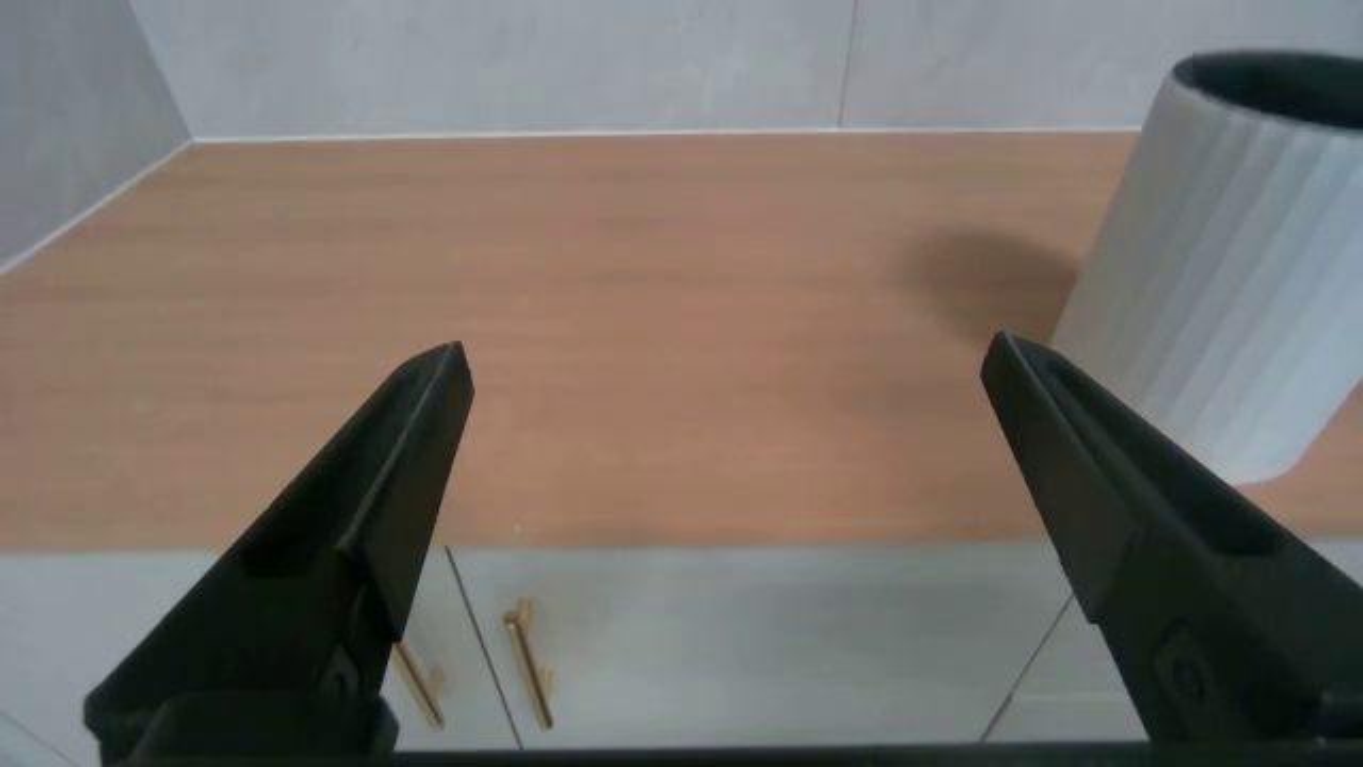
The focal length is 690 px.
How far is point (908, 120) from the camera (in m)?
0.810
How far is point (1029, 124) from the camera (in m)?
0.814
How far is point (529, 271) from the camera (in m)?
0.562
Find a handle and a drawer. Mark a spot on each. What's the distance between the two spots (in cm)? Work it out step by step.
Handle: at (518, 616), depth ≈ 41.2 cm
Drawer: at (703, 646), depth ≈ 44.9 cm
Difference across the image ≈ 11.7 cm
Depth difference = 44.9 − 41.2 = 3.7 cm
Distance = √(difference across the image² + depth difference²) = √(11.7² + 3.7²) = 12.3 cm
